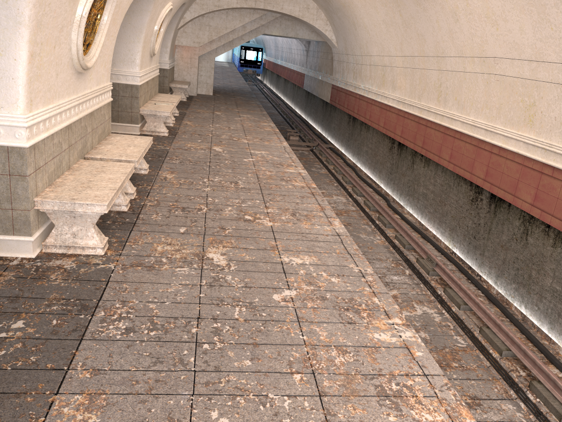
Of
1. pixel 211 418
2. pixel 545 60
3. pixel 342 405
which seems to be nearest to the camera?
pixel 211 418

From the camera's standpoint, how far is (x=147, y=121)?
9941 mm

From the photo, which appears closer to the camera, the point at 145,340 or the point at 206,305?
the point at 145,340

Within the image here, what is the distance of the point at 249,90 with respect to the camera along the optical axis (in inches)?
877

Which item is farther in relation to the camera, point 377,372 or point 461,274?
point 461,274

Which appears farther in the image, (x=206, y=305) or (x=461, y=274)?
(x=461, y=274)

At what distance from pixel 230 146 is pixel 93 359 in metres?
7.00

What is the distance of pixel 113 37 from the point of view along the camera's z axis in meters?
6.58

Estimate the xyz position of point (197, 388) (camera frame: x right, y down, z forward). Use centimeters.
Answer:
(-50, 105, 288)

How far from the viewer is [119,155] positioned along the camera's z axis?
596 cm

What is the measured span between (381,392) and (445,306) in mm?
3900

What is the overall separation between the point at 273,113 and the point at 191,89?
290 inches

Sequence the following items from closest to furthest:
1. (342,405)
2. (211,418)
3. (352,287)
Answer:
(211,418), (342,405), (352,287)

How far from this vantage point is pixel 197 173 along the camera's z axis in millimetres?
7472

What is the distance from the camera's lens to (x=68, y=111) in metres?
4.99

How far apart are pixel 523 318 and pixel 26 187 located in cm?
595

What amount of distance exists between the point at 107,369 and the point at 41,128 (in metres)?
2.36

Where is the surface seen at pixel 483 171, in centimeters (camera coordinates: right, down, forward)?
(308, -60, 739)

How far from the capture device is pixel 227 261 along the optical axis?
4.60 meters

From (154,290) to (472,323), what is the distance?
411 centimetres

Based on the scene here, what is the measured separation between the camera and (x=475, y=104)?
7.72 m

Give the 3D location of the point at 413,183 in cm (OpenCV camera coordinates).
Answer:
(276, -57, 1015)

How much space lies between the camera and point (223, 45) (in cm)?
1800
